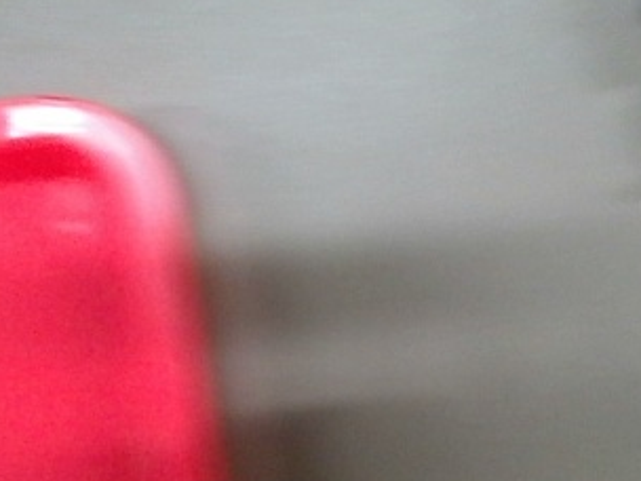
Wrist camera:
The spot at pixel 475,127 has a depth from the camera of 265 mm.
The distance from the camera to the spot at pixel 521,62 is 264 mm.
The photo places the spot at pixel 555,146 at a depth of 267 mm.
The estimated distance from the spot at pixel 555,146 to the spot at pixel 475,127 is 26 mm.
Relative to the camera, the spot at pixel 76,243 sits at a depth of 261 mm.
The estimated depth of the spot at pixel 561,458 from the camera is 277 mm.
